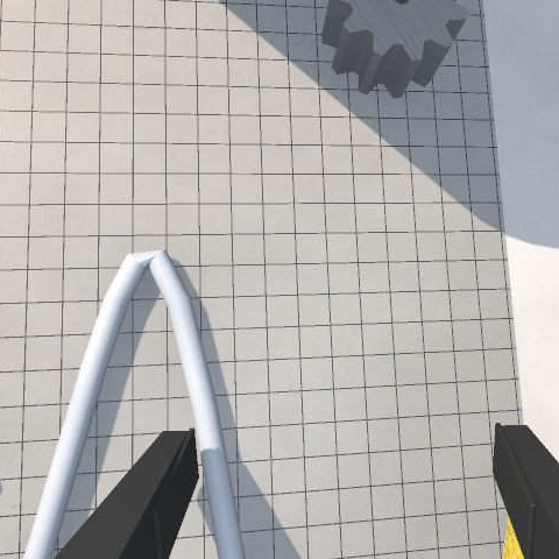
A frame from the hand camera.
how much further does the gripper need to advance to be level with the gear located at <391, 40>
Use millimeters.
44 mm
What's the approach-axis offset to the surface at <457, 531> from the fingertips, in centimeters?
0.8 cm
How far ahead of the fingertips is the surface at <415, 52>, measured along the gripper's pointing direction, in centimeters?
4.4 cm
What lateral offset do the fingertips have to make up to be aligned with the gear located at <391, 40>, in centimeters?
Right by 1.3 cm
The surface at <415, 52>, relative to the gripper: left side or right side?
Right
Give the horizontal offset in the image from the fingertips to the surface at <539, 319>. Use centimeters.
Right by 5.8 cm
